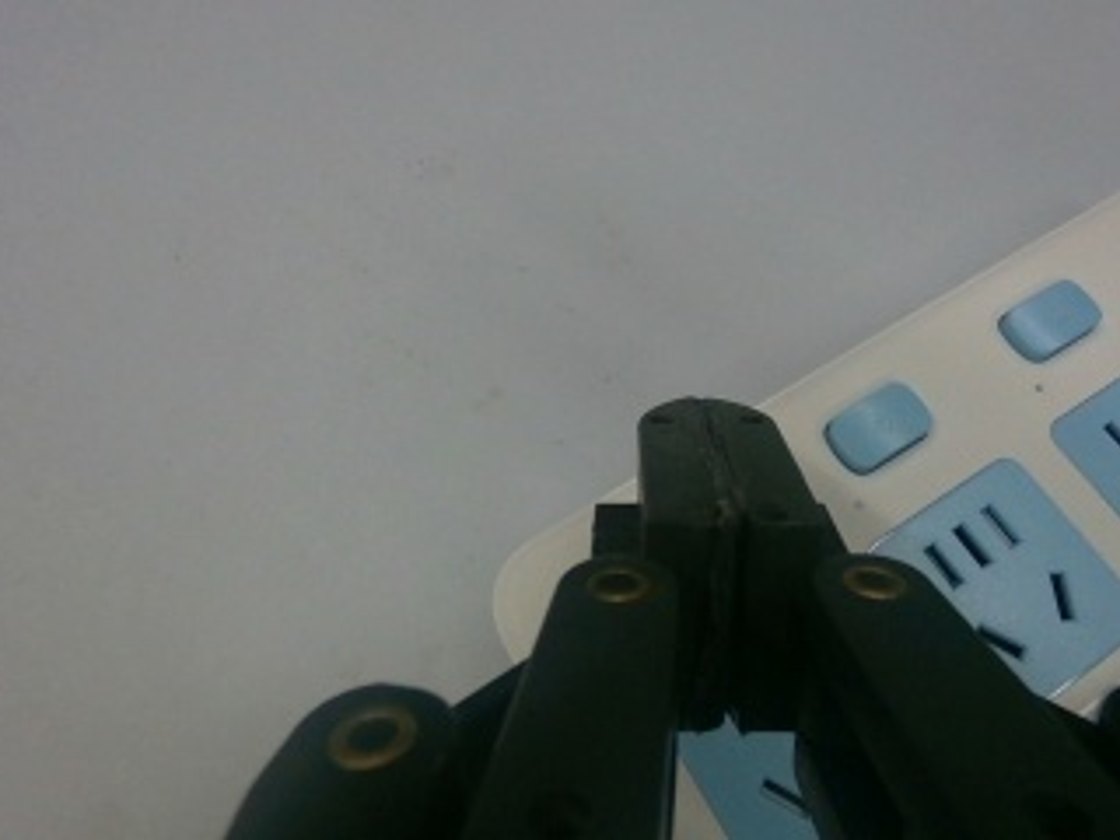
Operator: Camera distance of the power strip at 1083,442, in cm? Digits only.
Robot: 13.4
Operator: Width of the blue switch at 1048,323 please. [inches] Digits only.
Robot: 0.4
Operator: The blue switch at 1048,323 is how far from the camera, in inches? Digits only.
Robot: 5.6
